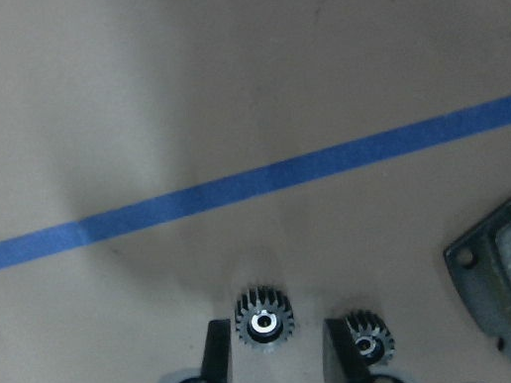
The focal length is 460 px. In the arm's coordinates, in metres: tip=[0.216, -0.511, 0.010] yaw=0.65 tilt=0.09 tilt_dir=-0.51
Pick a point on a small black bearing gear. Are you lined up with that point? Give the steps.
Small black bearing gear: at (263, 315)
Spot straight below the gripper: (273, 331)
Error right in the picture ≈ -0.004 m
Error up in the picture ≈ 0.007 m
Picture right, in the arm's axes = (cos(yaw), sin(yaw)) = (cos(0.65), sin(0.65)) = (0.796, 0.605)
Picture up, in the arm's axes = (-sin(yaw), cos(yaw)) = (-0.605, 0.796)
Move = error right · picture right + error up · picture up = -0.004 · (0.796, 0.605) + 0.007 · (-0.605, 0.796) = (-0.007, 0.003) m
Target = tip + move = (0.216, -0.511) + (-0.007, 0.003) = (0.209, -0.508) m
Length of the move = √((-0.007)² + 0.003²) = 0.008 m
Lined up (within 0.02 m)? 0.008 < 0.02, so yes
